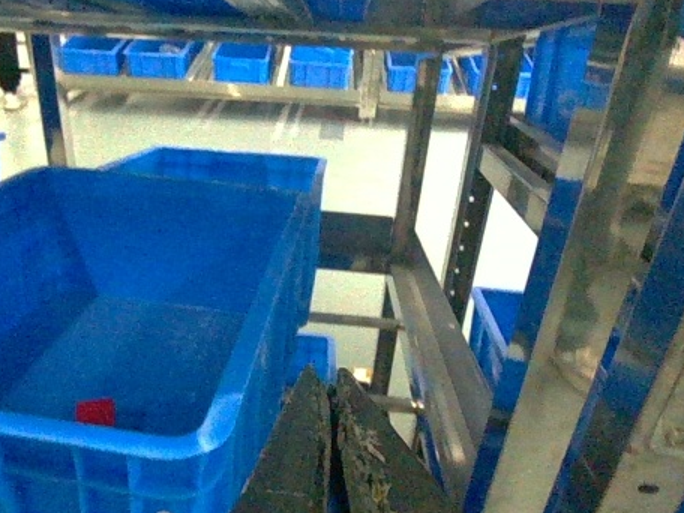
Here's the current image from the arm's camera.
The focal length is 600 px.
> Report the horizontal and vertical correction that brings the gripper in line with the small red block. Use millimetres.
Left 157mm / down 302mm
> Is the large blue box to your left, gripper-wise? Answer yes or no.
Yes
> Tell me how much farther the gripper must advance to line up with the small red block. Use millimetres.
294mm
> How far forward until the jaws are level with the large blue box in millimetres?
177mm
